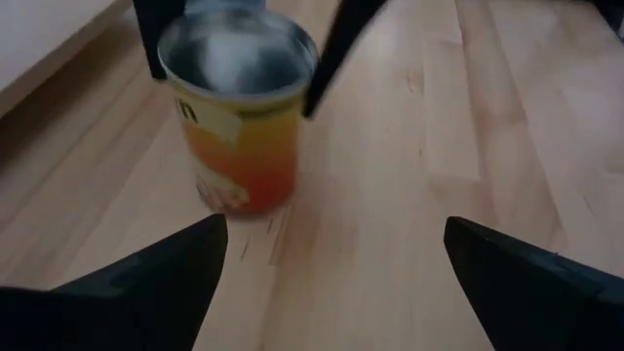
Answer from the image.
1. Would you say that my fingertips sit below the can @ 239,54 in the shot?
Yep.
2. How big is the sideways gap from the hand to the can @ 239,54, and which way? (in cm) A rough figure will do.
Best guess: 4 cm to the left.
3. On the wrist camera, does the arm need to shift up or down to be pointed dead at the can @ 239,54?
Direction: up.
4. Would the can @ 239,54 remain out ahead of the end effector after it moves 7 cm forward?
nope
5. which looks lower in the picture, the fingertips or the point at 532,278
The point at 532,278 is lower in the picture.
